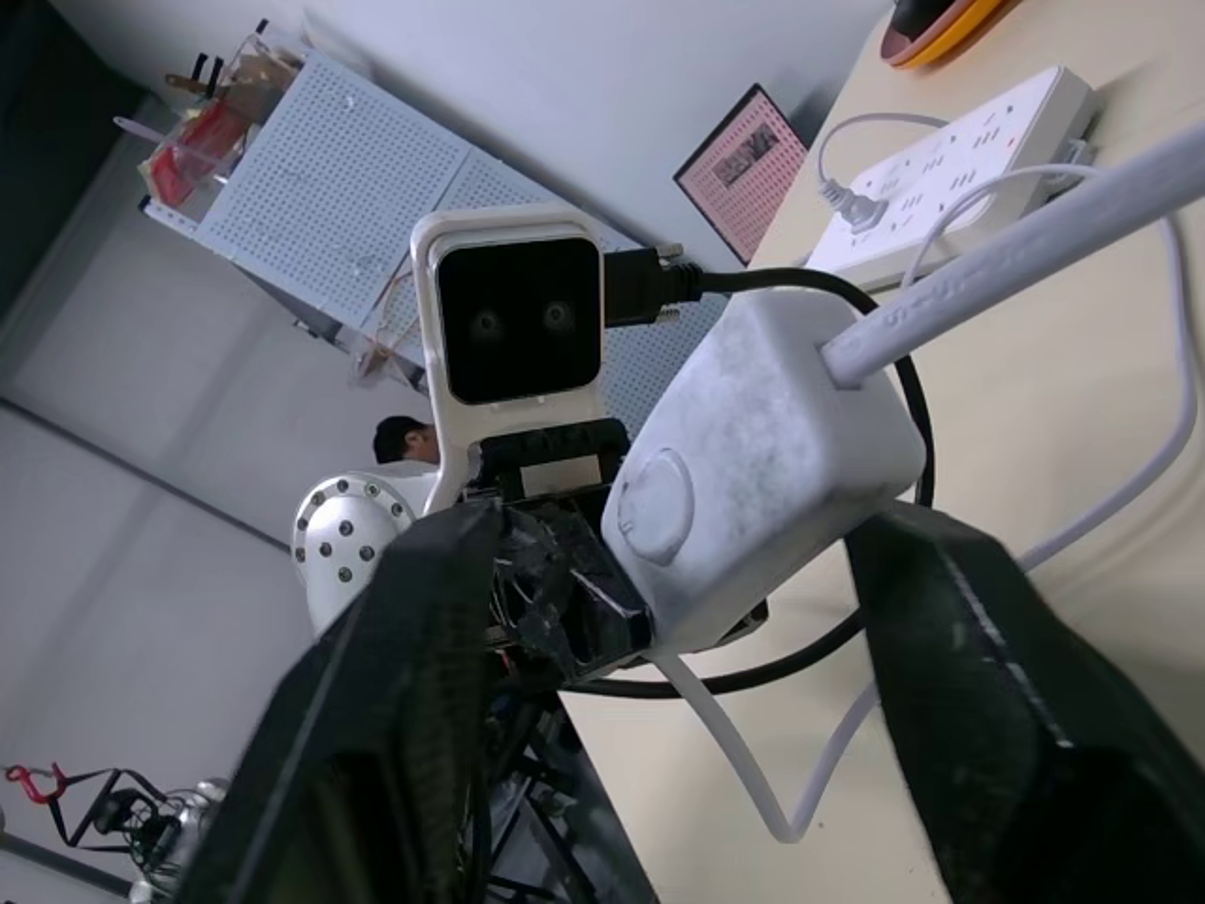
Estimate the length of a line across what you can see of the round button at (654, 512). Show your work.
True span ~ 1.5 cm
Edge pixels: (644, 557), (670, 451)
Span in the image = sqrt((670 - 644)**2 + (557 - 451)**2) = 109 px
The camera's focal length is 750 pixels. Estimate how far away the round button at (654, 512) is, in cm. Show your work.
Distance from the camera = focal length * true span / span in the image = 750 * 1.5 / 109 = 10.3 cm
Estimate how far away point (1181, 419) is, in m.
0.226
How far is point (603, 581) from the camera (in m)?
0.105
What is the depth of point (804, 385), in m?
0.076
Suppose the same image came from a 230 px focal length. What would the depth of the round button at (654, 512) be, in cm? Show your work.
Distance from the camera = focal length * true span / span in the image = 230 * 1.5 / 109 = 3.2 cm
